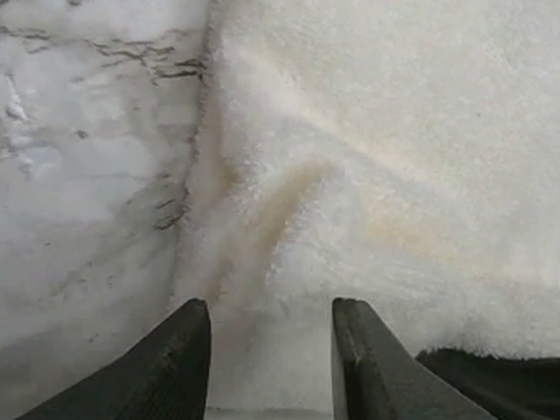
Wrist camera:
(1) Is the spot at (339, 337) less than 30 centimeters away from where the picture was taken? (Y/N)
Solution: Y
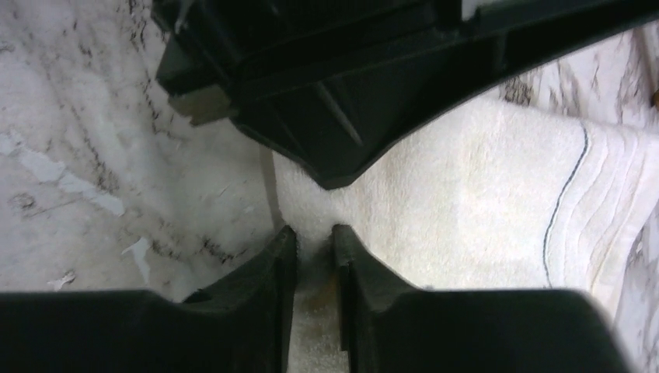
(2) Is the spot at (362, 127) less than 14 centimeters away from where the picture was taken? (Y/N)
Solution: Y
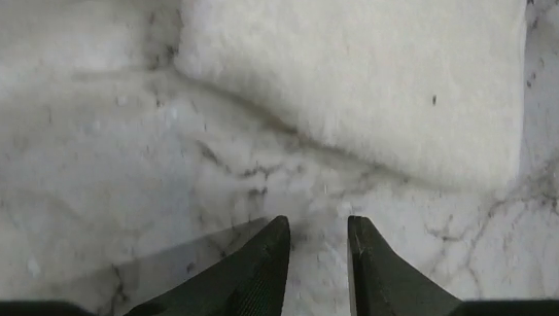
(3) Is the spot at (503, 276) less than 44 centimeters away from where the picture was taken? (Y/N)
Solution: Y
